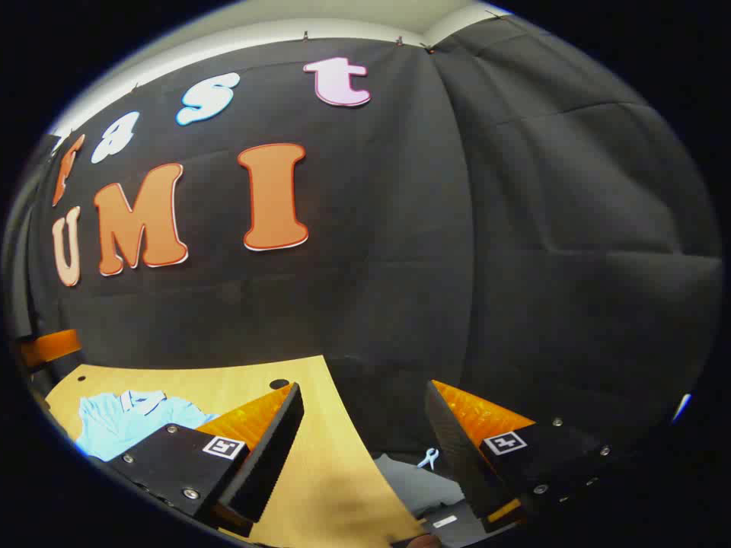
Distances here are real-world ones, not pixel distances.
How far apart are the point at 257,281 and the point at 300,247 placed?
153 mm

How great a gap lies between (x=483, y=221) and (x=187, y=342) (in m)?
0.946

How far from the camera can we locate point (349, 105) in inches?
21.70

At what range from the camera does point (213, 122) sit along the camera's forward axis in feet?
1.462

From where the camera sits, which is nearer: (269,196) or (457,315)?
(269,196)

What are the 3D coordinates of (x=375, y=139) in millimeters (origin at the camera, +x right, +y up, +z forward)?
(33, 438, 604)

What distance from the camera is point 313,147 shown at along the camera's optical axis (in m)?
0.564

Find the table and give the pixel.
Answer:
[318, 487]

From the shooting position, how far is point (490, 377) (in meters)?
0.651

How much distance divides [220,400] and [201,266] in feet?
1.275

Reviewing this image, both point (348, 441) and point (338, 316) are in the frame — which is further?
point (338, 316)

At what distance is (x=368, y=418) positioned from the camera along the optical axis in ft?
2.503

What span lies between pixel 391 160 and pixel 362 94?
0.903 ft

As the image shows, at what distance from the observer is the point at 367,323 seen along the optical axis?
699 mm

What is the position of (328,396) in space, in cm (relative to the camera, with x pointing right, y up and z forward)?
(-7.7, -29.5, 45.7)

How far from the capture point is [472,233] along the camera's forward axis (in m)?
0.638

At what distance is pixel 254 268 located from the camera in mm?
591
